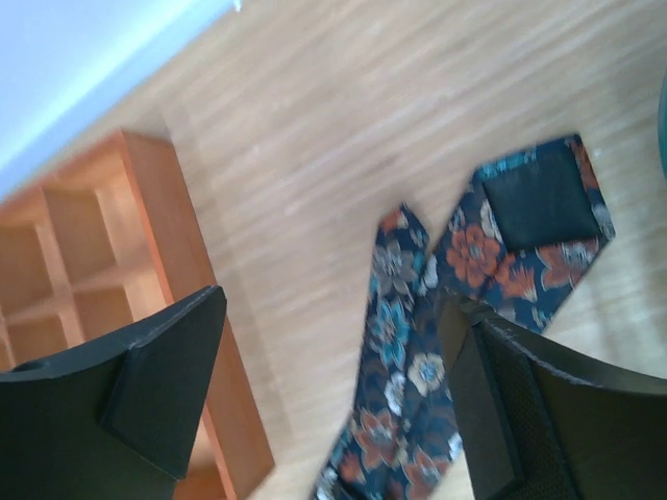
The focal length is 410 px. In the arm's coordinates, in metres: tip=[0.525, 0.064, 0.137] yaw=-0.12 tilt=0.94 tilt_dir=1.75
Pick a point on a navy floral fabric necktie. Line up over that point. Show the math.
Navy floral fabric necktie: at (496, 254)
Going straight down, the gripper lands at: (397, 280)
Error right in the picture ≈ 0.057 m
Error up in the picture ≈ 0.017 m
Picture right, in the arm's axes = (cos(yaw), sin(yaw)) = (cos(-0.12), sin(-0.12)) = (0.993, -0.120)
Picture up, in the arm's axes = (-sin(yaw), cos(yaw)) = (0.120, 0.993)
Move = error right * picture right + error up * picture up = 0.057 * (0.993, -0.120) + 0.017 * (0.120, 0.993) = (0.059, 0.010) m
Target = tip + move = (0.525, 0.064) + (0.059, 0.010) = (0.584, 0.074) m
Length of the move = sqrt(0.059^2 + 0.010^2) = 0.060 m
Lined up before moving (within 0.02 m)? 0.060 >= 0.02, so no
